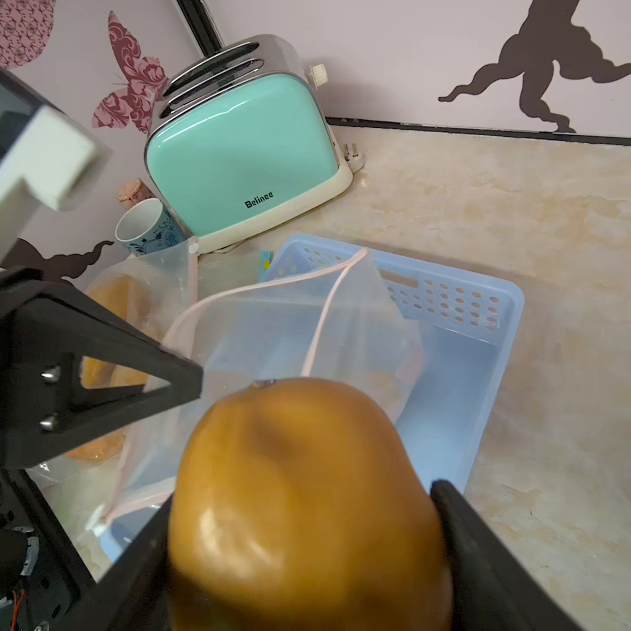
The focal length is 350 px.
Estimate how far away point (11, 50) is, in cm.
50.3
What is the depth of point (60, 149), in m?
0.133
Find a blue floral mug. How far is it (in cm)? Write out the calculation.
Position in the image: (162, 233)
Endpoints: (125, 246), (170, 214)
Size in the image = sqrt((170 - 125)^2 + (246 - 214)^2) = 55 px
Actual size: about 7.4 cm
Depth = focal length * actual size / size in the image = 350 * 7.4 / 55 = 47.1 cm
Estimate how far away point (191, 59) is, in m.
0.702
